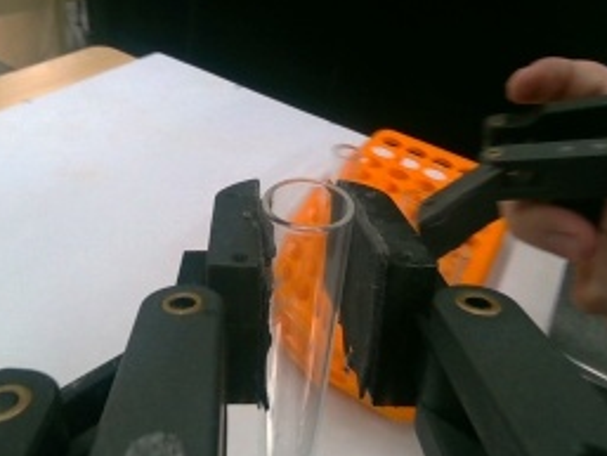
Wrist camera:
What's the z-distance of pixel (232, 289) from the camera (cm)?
7.9 cm.
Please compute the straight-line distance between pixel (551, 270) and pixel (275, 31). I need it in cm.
98.2 cm.
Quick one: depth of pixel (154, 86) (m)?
0.554 m.
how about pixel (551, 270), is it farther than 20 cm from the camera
Yes.
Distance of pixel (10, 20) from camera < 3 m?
Yes.
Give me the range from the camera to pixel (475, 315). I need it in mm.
73 mm.
